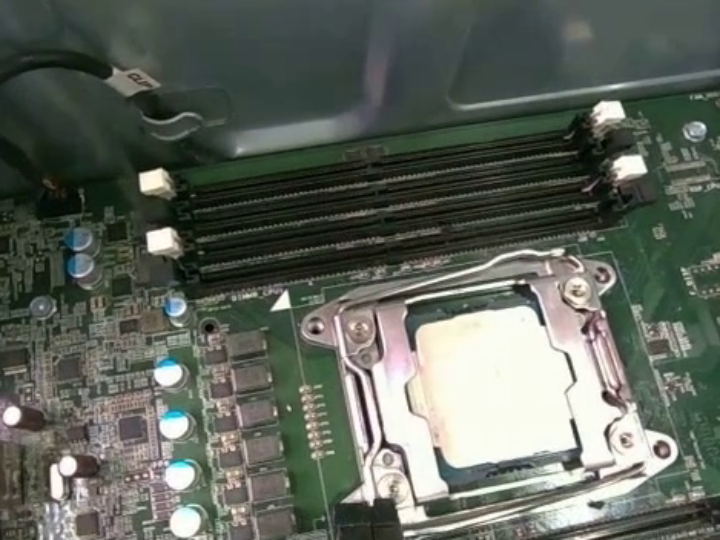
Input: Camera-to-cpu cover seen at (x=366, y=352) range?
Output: 183 millimeters
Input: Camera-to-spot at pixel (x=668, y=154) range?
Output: 220 millimeters
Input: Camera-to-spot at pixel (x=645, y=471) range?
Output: 179 millimeters
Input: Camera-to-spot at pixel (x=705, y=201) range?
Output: 214 millimeters
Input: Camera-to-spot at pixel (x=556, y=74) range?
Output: 205 millimeters
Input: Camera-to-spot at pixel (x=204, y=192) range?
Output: 196 millimeters
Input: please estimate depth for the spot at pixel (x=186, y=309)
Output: 178 millimeters
